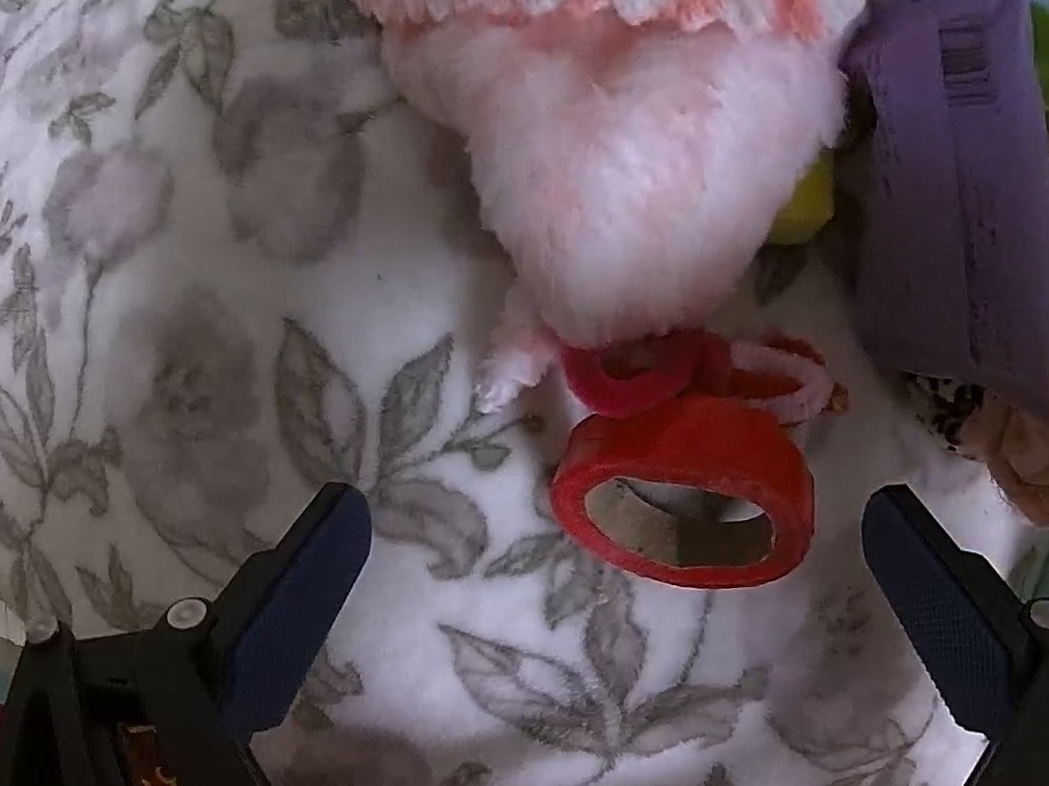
Q: Tap the red tape roll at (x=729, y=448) on its side nearest the purple packet at (x=959, y=253). Does it scoot right or left as the camera sees it? Format: JSON
A: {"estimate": "left"}
Q: In a coordinate system for this image where y increases upward, would the red tape roll get a higher y value than the purple packet at (x=959, y=253)? Format: JSON
A: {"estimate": "no"}
Q: A person stands opposite the camera, facing it. Is 'reach left from the red tape roll' the right advice for getting the purple packet at (x=959, y=253)? Format: JSON
A: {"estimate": "yes"}
Q: Trimming the image from the top edge downward, which of the red tape roll or the purple packet at (x=959, y=253) stays visible longer? Format: JSON
A: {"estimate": "the red tape roll"}
